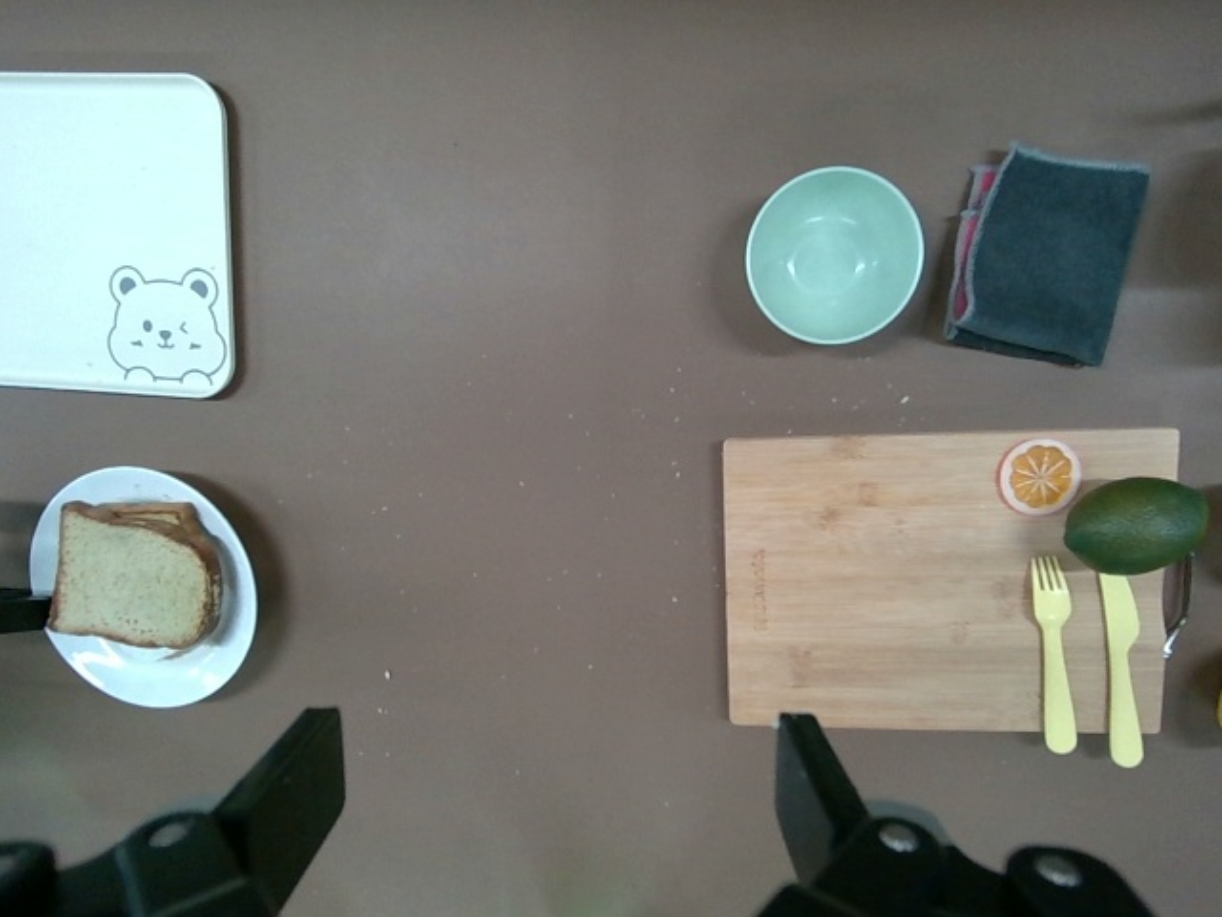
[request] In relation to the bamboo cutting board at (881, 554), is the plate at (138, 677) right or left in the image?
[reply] left
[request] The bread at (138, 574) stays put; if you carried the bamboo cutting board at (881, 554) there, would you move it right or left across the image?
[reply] left
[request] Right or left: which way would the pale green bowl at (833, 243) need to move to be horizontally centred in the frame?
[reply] left
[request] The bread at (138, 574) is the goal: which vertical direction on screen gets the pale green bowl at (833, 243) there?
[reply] down
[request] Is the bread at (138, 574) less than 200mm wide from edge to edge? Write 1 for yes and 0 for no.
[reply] 1
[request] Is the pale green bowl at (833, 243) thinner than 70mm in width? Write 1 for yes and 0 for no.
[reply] 0
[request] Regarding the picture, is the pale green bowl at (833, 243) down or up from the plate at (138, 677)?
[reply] up
